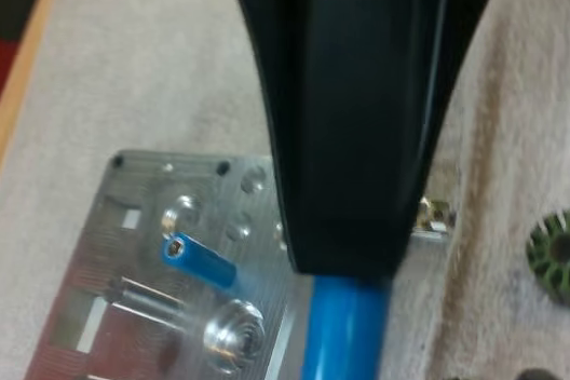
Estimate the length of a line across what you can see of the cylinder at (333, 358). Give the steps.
True size ≈ 1.6 cm
Edge pixels: (305, 354), (378, 365)
Size in pixels = √((378 - 305)² + (365 - 354)²) = 74 px
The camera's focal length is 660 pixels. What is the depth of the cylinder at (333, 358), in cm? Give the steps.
Depth = focal length × true size / size in pixels = 660 × 1.6 / 74 = 14.3 cm
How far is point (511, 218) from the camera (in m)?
0.38
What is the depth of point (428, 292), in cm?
38.3
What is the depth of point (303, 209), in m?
0.12
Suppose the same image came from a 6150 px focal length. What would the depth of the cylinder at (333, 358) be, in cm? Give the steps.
Depth = focal length × true size / size in pixels = 6150 × 1.6 / 74 = 133.0 cm
